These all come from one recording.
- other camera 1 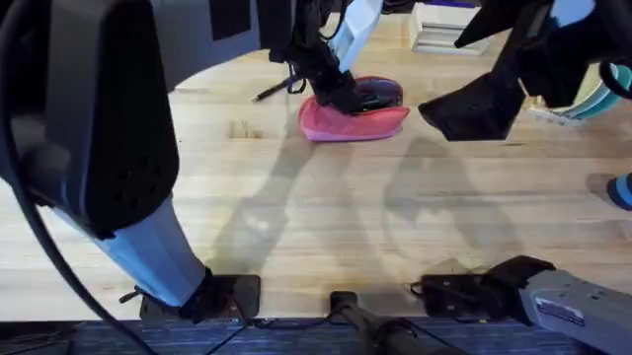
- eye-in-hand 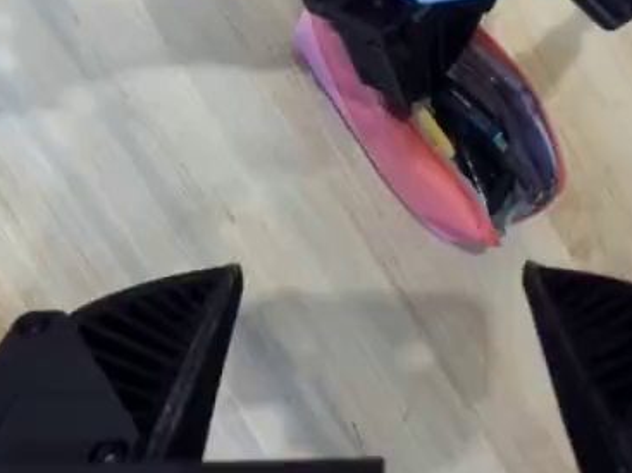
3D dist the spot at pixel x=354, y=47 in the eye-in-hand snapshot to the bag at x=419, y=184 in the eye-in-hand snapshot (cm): 11
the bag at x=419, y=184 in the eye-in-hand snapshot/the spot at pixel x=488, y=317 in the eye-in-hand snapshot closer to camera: bag at x=419, y=184 in the eye-in-hand snapshot
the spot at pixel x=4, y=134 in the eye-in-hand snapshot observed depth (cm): 47
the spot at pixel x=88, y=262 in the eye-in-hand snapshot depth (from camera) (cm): 47
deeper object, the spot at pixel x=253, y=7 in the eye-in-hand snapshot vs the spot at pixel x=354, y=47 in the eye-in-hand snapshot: spot at pixel x=253, y=7 in the eye-in-hand snapshot
